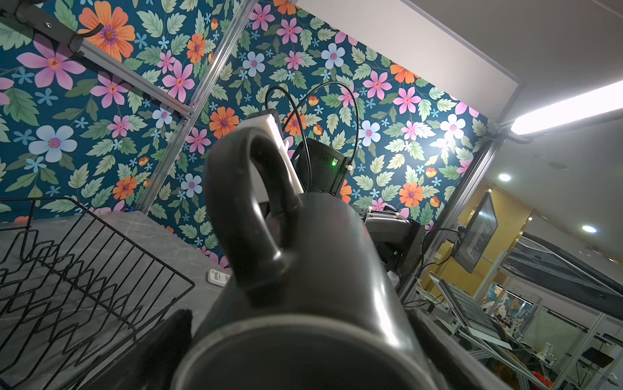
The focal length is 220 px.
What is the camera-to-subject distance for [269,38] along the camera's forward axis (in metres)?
0.824

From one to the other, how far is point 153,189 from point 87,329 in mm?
569

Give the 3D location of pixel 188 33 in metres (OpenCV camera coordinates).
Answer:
(-0.337, -0.465, 0.661)

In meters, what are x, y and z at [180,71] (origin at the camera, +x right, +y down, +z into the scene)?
(-0.386, -0.386, 0.709)

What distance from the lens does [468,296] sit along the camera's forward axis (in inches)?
32.72

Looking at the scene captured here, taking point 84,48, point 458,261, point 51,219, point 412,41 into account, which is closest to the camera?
point 84,48

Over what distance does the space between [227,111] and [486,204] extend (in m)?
0.934

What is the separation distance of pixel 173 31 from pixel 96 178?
1.498 ft

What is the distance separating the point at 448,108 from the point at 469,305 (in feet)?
2.172

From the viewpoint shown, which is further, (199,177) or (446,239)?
(199,177)

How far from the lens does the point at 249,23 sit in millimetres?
825

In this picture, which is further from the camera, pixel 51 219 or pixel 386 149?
pixel 386 149

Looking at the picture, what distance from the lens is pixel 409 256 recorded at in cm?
44.5

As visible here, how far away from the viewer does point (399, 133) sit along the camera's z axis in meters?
0.807

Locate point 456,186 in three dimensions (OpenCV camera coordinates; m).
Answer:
(0.581, -0.039, 0.800)

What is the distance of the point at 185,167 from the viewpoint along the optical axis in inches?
34.06

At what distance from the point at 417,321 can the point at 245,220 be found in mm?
80

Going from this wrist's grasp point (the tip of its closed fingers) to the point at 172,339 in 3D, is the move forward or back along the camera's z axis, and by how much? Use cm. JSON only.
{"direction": "back", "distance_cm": 1.9}

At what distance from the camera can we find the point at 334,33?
80.7 centimetres

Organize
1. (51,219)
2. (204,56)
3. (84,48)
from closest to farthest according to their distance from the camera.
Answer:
(84,48), (51,219), (204,56)

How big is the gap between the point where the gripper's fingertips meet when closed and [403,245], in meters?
0.403

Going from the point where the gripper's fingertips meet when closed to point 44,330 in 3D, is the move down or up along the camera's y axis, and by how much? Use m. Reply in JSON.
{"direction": "down", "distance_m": 0.147}

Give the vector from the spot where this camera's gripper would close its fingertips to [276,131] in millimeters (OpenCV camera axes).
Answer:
(-20, -106, 99)

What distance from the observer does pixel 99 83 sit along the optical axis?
20.62 inches

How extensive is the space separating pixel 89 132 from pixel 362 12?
97.7 centimetres

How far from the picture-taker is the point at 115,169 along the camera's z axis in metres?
0.683

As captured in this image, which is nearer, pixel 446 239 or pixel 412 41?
pixel 446 239
